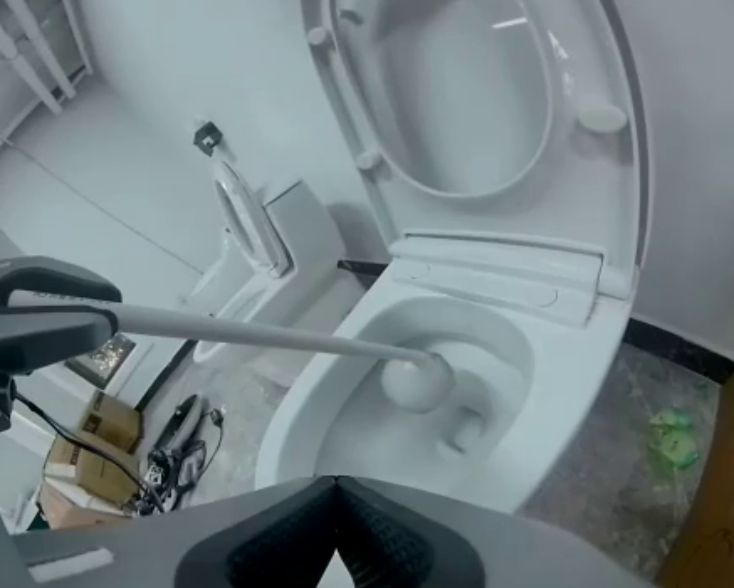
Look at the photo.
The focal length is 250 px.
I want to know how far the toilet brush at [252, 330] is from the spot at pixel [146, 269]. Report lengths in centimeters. It's about 256.2 centimeters.
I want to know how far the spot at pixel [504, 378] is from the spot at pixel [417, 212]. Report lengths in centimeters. It's about 30.0 centimeters.
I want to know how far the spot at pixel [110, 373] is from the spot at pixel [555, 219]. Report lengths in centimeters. It's about 329.0 centimeters.
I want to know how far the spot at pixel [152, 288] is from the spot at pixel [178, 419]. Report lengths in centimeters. It's about 143.2 centimeters.
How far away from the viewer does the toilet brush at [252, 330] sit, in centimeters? About 18.4 centimeters from the camera.
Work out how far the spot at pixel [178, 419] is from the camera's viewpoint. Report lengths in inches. Estimated at 45.3 inches.
